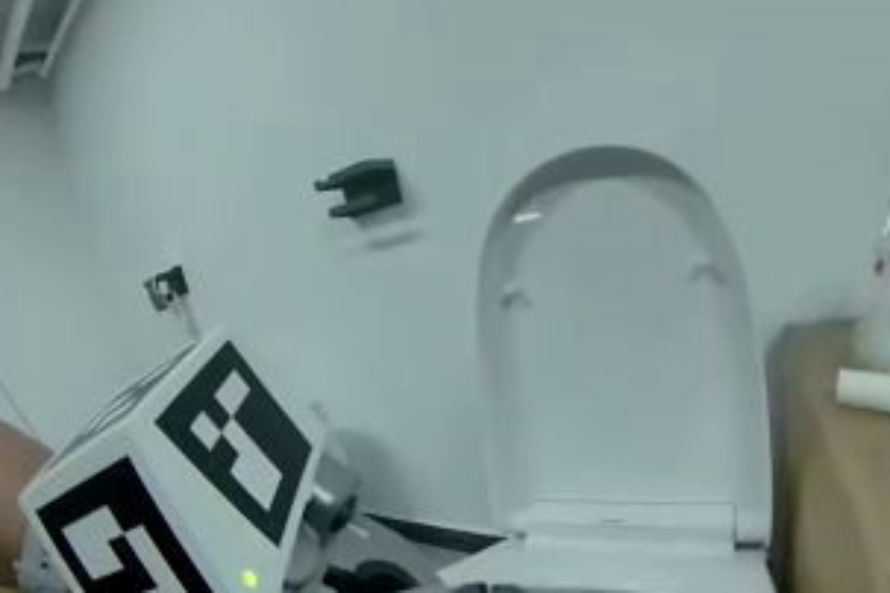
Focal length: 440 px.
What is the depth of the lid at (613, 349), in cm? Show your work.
Real span: about 36.1 cm
Edge pixels: (483, 357), (756, 341)
Span in pixels = sqrt((756 - 483)^2 + (357 - 341)^2) = 273 px
Distance = focal length * real span / span in pixels = 440 * 36.1 / 273 = 58.2 cm
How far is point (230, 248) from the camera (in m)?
1.287
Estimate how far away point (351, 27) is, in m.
0.835
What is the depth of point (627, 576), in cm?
53.4
